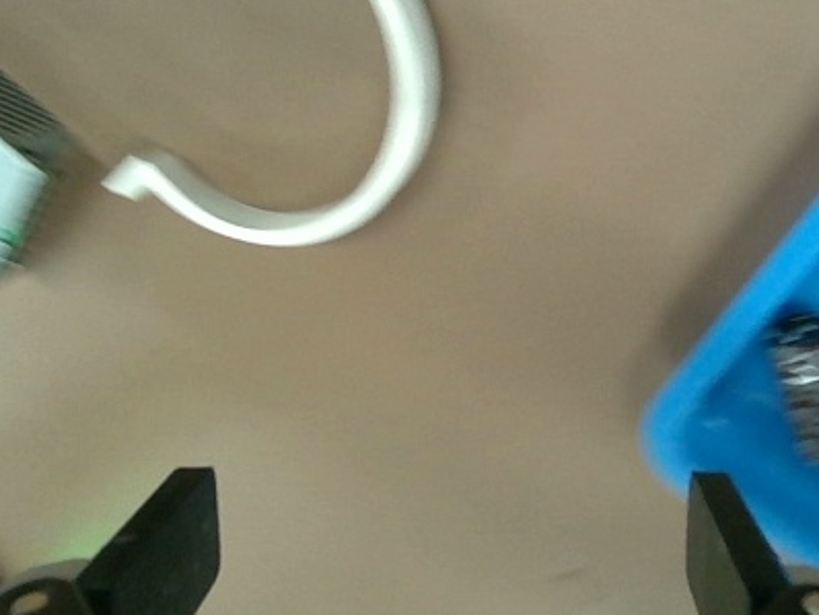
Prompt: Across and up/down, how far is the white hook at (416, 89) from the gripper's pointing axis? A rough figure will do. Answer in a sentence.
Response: Move the gripper 26 millimetres left and 98 millimetres up.

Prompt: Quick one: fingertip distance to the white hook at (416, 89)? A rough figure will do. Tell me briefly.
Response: About 205 millimetres.

